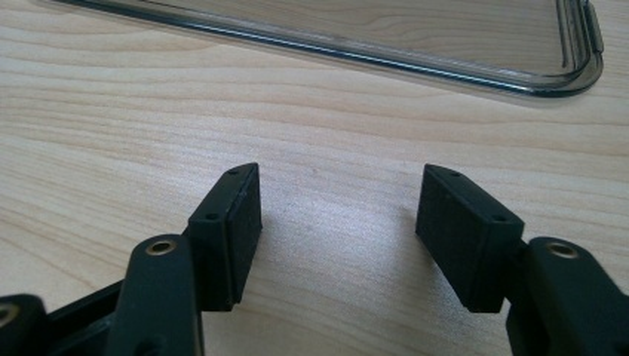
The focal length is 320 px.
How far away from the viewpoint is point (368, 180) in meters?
0.115

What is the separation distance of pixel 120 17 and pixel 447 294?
0.625 feet

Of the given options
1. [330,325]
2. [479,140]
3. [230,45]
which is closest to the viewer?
[330,325]

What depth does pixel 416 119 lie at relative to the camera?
12.9 centimetres

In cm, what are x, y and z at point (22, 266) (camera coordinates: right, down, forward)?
(-9.1, 2.8, 10.0)

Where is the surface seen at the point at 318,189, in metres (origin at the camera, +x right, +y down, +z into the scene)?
(0.001, 0.004, 0.114)

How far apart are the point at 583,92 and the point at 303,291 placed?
0.141 meters

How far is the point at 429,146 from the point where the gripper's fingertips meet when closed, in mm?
41

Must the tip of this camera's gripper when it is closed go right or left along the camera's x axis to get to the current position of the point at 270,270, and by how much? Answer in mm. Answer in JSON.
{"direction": "left", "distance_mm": 22}

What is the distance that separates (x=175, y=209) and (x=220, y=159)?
0.024 metres

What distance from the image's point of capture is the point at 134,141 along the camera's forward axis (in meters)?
0.124

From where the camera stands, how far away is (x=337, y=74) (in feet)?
0.462

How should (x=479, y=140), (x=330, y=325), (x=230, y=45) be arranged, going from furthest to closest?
(x=230, y=45), (x=479, y=140), (x=330, y=325)

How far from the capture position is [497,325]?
9.2 cm

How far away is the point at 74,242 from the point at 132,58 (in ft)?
0.284

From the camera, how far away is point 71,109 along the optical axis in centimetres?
13.2

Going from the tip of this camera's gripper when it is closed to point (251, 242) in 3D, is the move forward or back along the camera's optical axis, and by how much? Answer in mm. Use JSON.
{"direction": "back", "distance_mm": 29}

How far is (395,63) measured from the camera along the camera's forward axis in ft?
0.471

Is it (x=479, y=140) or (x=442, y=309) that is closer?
(x=442, y=309)

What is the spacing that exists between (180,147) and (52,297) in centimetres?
6.1

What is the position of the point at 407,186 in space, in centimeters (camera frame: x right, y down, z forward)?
(3.3, 0.3, 11.4)

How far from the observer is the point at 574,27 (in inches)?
5.97

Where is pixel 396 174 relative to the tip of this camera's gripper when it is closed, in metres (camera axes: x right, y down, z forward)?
(0.021, -0.008, 0.004)

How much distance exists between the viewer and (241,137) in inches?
4.90

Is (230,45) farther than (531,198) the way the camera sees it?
Yes

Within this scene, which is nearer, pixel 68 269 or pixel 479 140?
pixel 68 269

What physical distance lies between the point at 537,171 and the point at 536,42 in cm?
7.3
